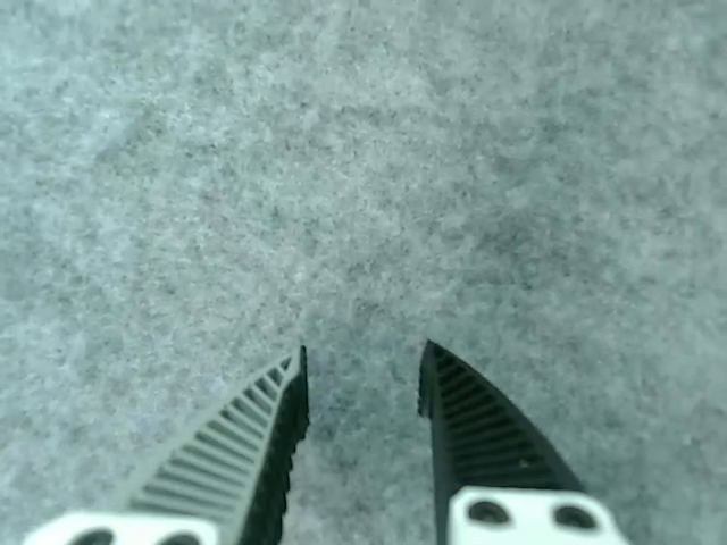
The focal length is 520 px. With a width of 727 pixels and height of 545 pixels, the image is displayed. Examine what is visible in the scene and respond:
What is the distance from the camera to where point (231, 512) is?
0.263 feet

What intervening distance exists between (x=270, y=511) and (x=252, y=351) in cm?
6.3

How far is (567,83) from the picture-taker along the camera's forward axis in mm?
150

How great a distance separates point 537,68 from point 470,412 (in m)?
0.104

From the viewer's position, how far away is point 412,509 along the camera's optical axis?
157 mm

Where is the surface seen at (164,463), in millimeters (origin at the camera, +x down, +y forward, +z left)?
(33, 89, 32)

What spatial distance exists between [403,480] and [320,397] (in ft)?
0.117

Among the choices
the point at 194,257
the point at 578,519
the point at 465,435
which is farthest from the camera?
the point at 194,257

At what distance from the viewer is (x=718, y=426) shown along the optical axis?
0.159 m

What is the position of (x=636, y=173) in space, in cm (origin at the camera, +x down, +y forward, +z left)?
(-2.8, 15.2, -8.3)

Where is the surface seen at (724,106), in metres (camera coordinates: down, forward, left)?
(-0.048, 0.151, -0.109)

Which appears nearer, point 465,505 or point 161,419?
point 465,505

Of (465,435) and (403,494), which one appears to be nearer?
(465,435)

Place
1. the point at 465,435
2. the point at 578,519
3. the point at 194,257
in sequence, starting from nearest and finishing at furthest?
the point at 578,519
the point at 465,435
the point at 194,257

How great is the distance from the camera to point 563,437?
157 mm

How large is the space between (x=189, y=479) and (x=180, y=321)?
0.229 feet

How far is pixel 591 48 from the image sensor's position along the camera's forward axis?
0.489 feet

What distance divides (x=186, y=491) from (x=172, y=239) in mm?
82

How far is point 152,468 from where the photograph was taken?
8.8cm

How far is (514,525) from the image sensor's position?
6.4 centimetres

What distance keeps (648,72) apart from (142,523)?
16.7 cm

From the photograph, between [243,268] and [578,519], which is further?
[243,268]

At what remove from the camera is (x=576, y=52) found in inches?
5.87
